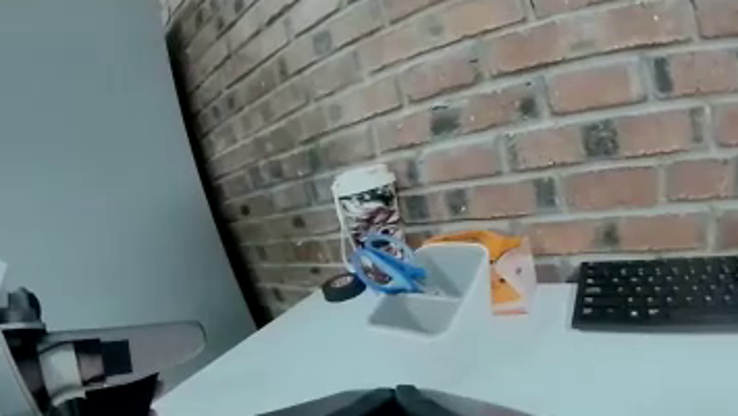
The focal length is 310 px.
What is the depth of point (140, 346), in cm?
14.6
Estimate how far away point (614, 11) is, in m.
0.254
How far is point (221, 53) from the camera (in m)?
0.570
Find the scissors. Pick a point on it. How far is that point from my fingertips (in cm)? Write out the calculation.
Where the fingertips would meet: pixel (379, 381), depth: about 10.7 cm
Scissors: pixel (387, 269), depth: about 32.0 cm
Forward = object depth - fingertip depth = 32.0 - 10.7 = 21.3 cm
Right of the fingertips: about -0.4 cm
Down from the fingertips: about -1.6 cm
Total distance = sqrt(forward^2 + right^2 + down^2) = sqrt(21.3^2 + (-0.4)^2 + (-1.6)^2) = 21.4 cm
